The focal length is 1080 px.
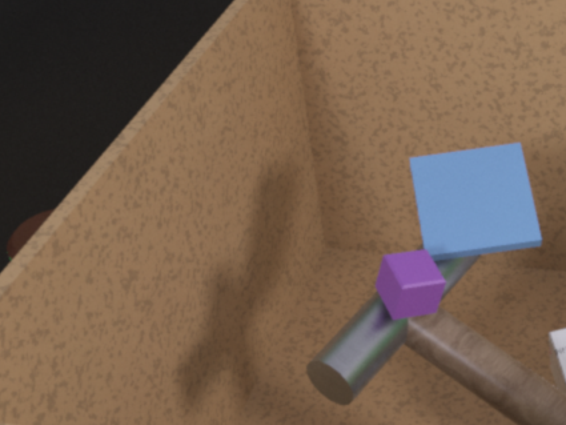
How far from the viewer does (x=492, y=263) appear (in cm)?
74.0

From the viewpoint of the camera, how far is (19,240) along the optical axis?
1.977 feet

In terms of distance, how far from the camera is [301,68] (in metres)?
0.703

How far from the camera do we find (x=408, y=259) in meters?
0.491

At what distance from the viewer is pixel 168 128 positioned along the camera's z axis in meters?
0.535

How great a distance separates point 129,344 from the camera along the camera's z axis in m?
0.515

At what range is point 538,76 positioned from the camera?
64.8cm

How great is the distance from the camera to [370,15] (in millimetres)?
664
